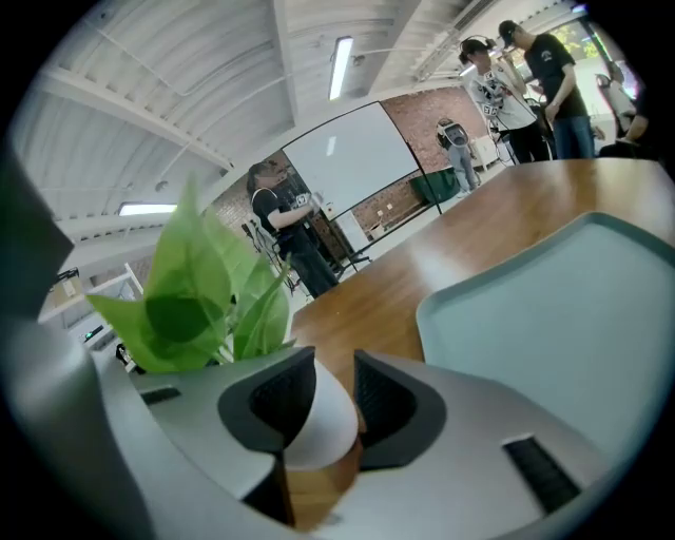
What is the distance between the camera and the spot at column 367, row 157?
55.1 inches

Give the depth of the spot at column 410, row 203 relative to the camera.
116.7 inches

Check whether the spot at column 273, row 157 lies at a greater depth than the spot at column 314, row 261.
yes

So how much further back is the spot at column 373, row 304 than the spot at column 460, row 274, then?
2.6 inches

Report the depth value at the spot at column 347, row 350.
8.6 inches

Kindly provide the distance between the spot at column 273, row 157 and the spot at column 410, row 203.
110.8 inches

